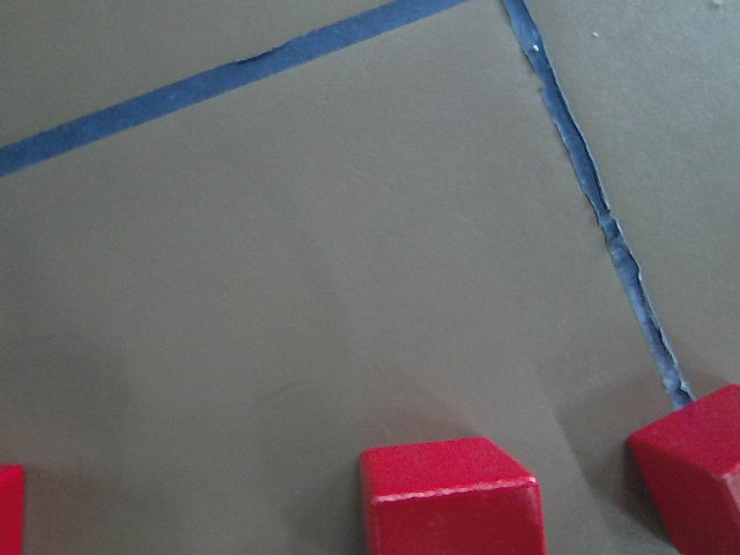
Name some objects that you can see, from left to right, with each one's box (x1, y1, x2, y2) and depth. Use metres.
- blue tape: [0, 0, 466, 176], 0.198 m
- red block: [0, 466, 24, 555], 0.180 m
- red block: [361, 438, 546, 555], 0.151 m
- blue tape: [503, 0, 694, 409], 0.210 m
- red block: [629, 385, 740, 555], 0.172 m

